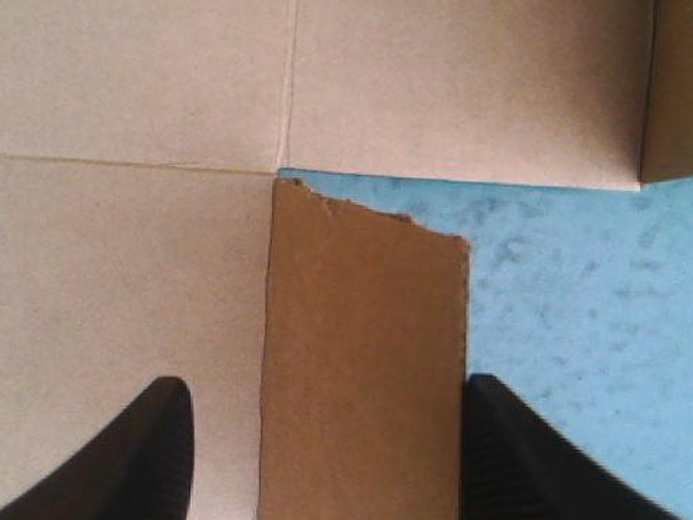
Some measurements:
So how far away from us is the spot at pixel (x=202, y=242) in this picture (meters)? 0.185
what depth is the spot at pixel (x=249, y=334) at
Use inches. 7.6
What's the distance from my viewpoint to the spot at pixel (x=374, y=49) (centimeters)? 19.3
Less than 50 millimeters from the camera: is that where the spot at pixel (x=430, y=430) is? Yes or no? no
